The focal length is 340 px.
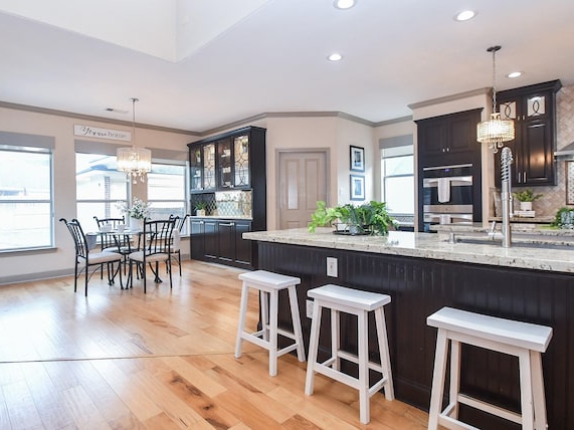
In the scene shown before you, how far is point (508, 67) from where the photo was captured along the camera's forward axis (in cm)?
388

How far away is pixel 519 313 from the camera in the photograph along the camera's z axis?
156 centimetres

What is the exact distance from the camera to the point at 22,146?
16.8ft

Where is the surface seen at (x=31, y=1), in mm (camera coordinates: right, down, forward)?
(-2092, -1750, 2759)

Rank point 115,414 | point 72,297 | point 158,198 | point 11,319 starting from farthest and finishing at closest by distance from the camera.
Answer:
point 158,198 > point 72,297 > point 11,319 > point 115,414

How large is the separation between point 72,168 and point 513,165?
22.0ft

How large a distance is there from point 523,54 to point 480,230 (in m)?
1.88

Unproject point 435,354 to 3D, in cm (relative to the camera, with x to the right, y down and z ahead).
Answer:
(73, 68, 168)

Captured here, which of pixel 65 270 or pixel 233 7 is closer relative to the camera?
pixel 233 7

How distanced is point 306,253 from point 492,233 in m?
1.21

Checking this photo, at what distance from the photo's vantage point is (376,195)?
6.60 m

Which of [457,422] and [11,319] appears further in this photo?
[11,319]

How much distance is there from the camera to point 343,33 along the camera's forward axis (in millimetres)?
3109

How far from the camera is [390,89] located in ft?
15.3

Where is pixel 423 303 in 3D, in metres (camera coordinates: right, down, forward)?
(0.76, 0.49, 1.89)

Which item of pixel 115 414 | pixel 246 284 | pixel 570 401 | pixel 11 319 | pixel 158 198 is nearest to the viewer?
pixel 570 401

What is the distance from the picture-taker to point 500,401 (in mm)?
1609

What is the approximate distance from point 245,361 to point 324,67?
3.18 metres

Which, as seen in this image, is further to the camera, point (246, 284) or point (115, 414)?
point (246, 284)

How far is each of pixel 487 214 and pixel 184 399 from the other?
14.0 feet

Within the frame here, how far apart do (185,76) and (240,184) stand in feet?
7.24

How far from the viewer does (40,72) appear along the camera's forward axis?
12.7 ft

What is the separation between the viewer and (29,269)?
522 centimetres
